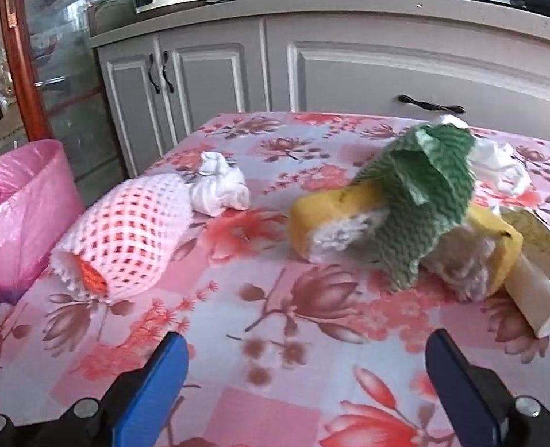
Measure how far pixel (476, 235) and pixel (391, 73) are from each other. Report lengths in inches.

20.5 in

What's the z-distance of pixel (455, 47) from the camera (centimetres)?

50.5 cm

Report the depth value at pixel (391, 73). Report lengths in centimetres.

60.7 cm

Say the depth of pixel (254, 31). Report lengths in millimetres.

720 mm

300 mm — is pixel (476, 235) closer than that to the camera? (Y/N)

Y

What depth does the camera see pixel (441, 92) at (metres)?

0.570 m

